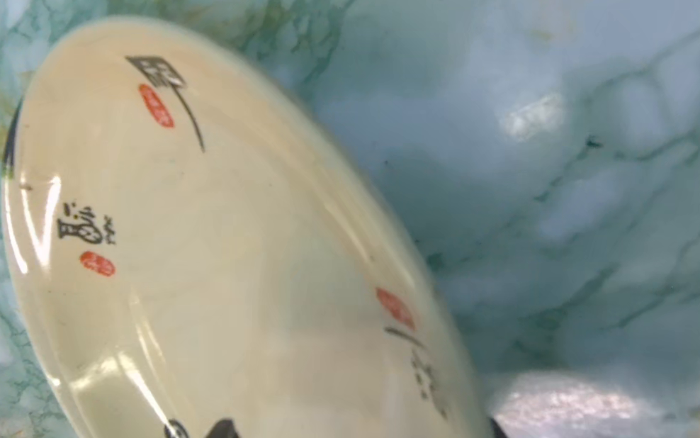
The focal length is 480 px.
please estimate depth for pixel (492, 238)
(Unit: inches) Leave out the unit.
3.9

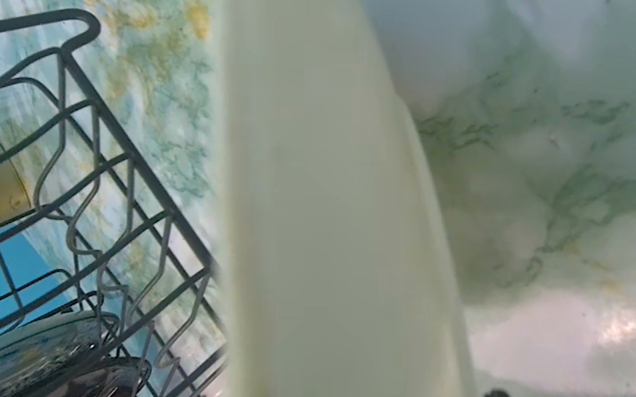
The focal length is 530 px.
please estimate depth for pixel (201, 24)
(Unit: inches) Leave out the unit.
7.7

